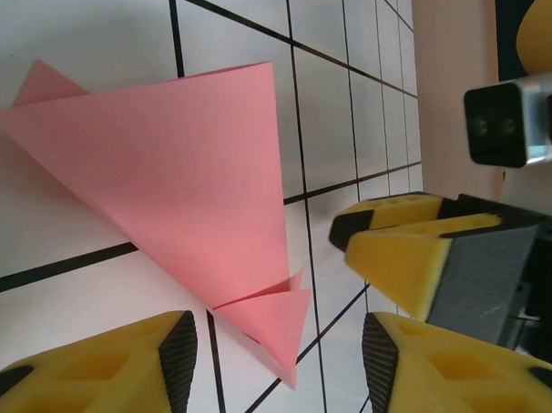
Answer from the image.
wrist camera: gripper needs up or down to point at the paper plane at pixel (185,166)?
up
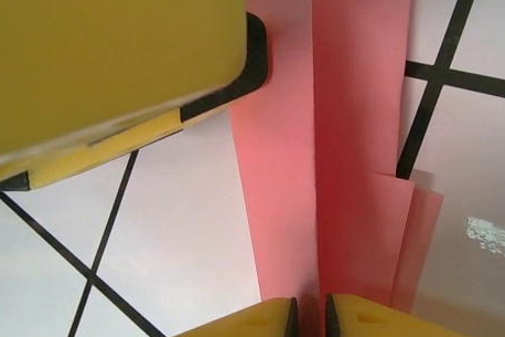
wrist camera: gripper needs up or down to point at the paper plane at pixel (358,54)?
up
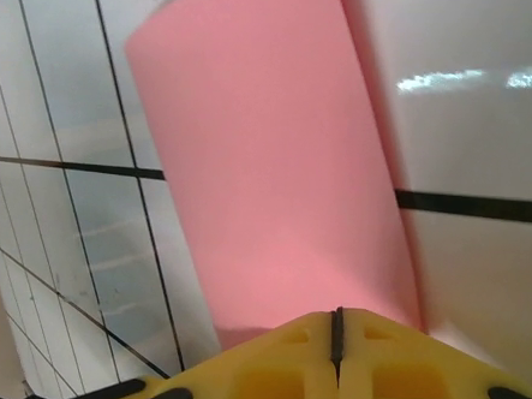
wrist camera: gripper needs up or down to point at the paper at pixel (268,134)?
up
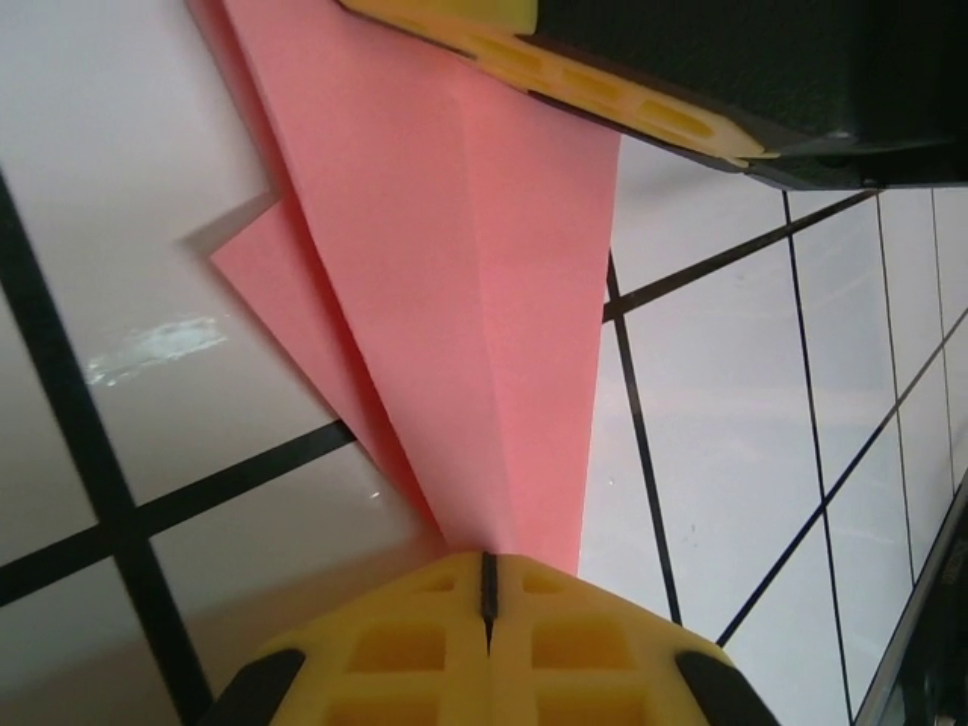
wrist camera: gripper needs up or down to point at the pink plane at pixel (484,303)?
up
